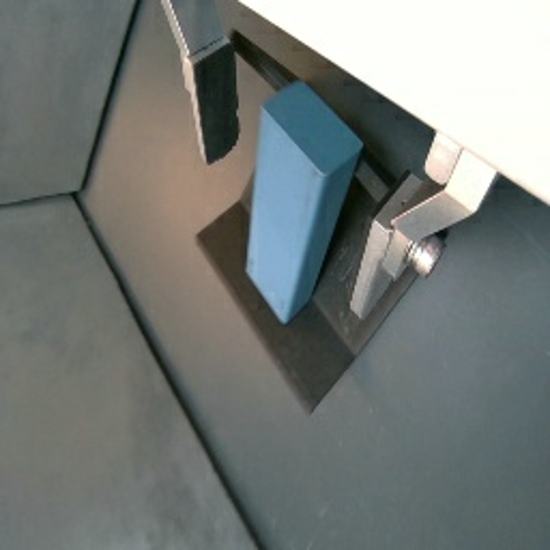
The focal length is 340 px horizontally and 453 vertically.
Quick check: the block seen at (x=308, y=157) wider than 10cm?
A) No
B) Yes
A
